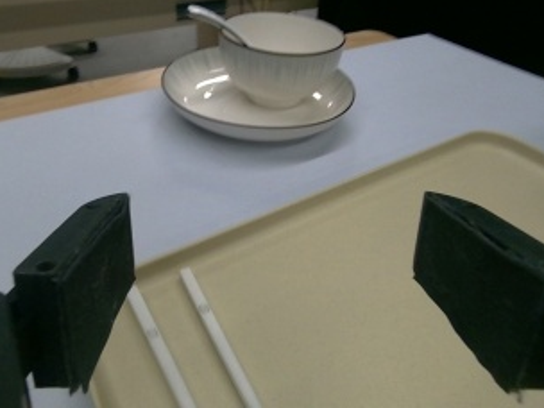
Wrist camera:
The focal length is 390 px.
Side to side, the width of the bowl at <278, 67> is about 9.7 centimetres.
